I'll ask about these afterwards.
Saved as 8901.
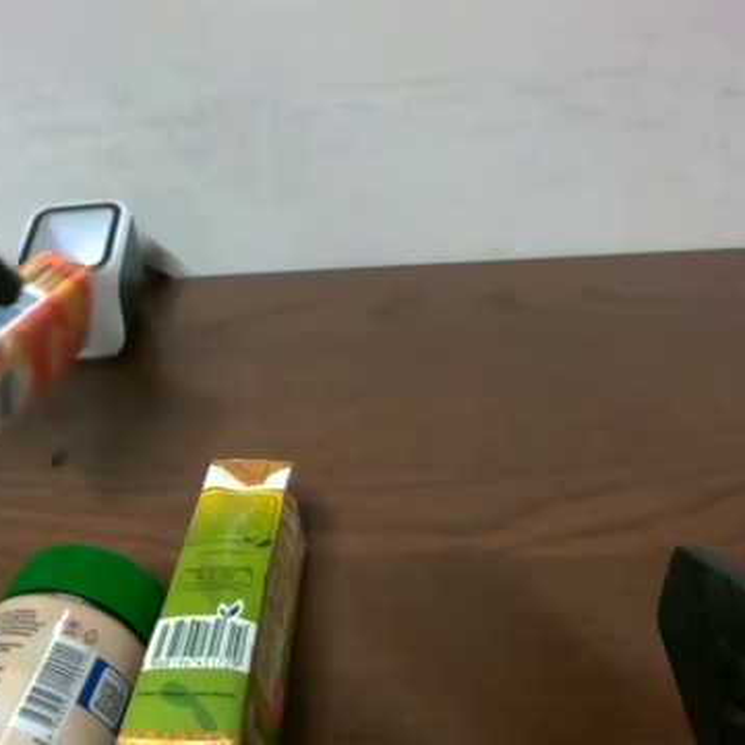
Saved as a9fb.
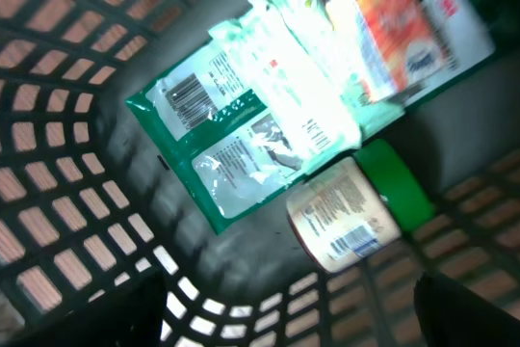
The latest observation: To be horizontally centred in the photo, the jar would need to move left.
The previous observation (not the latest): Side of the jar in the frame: left.
